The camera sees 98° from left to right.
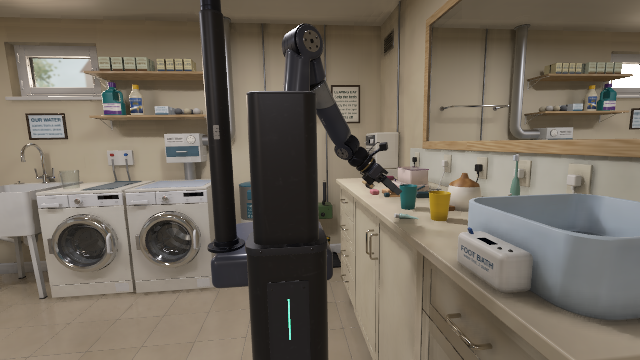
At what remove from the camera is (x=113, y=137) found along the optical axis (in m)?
2.64

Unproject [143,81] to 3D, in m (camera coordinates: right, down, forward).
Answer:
(-1.633, -0.911, 2.603)

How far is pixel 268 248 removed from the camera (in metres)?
0.55

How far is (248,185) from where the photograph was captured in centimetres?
247.7

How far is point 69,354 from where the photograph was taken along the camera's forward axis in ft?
5.30

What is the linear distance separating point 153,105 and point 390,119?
7.276 feet

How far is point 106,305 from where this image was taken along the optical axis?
6.906ft

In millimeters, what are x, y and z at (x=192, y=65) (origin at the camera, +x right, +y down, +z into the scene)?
(-1110, -997, 2449)

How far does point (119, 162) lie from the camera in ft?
8.67

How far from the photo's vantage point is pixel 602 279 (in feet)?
1.37

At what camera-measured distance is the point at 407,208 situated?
1.14 meters

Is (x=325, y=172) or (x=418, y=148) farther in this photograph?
(x=325, y=172)

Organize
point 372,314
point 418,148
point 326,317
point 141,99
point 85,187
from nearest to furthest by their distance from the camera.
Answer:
point 326,317, point 372,314, point 418,148, point 85,187, point 141,99

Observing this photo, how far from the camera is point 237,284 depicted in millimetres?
647

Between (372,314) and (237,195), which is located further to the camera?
(237,195)

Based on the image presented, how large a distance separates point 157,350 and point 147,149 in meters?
1.80

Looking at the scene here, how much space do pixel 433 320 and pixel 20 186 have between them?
135.83 inches

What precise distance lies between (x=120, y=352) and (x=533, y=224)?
2.11m

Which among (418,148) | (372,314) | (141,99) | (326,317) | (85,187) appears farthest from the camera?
(141,99)

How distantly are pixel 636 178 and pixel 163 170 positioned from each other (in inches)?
121.19

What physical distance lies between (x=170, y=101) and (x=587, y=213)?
9.727 ft

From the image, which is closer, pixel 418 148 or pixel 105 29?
pixel 418 148

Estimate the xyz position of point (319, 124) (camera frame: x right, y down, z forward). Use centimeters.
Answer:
(-0.5, -55.8, 282.8)
